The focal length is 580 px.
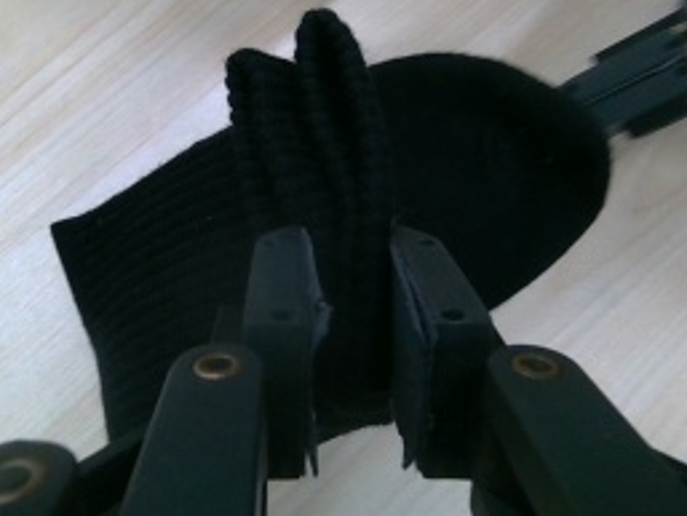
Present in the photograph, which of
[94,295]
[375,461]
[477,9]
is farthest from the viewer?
[477,9]

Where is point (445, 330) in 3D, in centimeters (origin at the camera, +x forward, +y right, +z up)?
(7.1, 1.2, -0.9)

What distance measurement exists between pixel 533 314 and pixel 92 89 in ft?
0.50

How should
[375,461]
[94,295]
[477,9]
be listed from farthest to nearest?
[477,9] > [375,461] > [94,295]

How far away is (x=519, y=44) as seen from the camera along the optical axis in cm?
20.0

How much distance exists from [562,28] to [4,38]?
182 mm

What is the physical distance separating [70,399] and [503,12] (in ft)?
0.61

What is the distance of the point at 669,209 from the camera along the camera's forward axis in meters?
0.21

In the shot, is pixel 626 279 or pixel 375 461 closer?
pixel 375 461

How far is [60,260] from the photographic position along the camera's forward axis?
0.511ft

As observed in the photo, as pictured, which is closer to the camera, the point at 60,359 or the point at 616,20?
the point at 60,359

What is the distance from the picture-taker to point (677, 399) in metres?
0.20

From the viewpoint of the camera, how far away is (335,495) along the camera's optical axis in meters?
0.17

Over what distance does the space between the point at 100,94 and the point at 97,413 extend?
93 mm

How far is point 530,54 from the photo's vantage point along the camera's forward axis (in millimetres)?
201

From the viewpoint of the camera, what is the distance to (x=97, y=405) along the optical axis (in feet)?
0.52

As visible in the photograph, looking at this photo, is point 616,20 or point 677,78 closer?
point 677,78

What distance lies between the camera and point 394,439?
177 mm

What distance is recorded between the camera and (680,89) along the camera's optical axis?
0.530 feet

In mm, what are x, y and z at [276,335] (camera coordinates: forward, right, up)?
(69, -8, -9)

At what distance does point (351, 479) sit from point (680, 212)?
14.3cm

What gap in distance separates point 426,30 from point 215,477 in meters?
0.17

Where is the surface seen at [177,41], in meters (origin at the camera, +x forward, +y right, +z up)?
(0.172, -0.051, 0.067)
